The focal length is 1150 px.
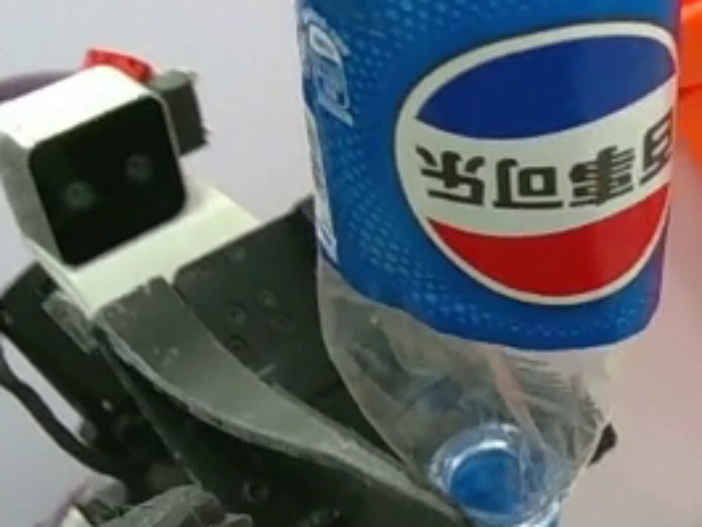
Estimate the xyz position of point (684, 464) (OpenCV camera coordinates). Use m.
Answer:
(0.252, 0.152, 0.835)

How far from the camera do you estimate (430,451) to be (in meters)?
0.245

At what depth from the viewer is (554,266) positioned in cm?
20.0

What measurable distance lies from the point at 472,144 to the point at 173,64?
60.0 cm

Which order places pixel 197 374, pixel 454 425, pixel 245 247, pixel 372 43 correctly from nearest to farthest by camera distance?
pixel 372 43
pixel 454 425
pixel 197 374
pixel 245 247

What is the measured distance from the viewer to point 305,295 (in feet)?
1.091

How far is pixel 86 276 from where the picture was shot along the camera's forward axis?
0.341 metres

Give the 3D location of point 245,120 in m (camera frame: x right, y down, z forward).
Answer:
(-0.063, -0.089, 0.772)

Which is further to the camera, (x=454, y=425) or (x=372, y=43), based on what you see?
(x=454, y=425)

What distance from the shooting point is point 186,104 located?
13.54 inches

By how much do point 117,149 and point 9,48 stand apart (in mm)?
455

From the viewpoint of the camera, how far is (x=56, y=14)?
75.5 centimetres

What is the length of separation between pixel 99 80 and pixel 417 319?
0.512 ft

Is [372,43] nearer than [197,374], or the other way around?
[372,43]

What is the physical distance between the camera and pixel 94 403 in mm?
395

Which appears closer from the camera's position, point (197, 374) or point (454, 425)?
point (454, 425)

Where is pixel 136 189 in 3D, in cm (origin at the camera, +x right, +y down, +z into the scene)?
(-5.8, -2.0, 34.2)

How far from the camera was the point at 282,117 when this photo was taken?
77.3 cm

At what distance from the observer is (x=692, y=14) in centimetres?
59.6

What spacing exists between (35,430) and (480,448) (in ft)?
1.960

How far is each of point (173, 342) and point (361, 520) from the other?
6.8 cm

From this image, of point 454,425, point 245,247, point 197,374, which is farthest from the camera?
point 245,247

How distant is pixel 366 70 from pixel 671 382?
690 mm
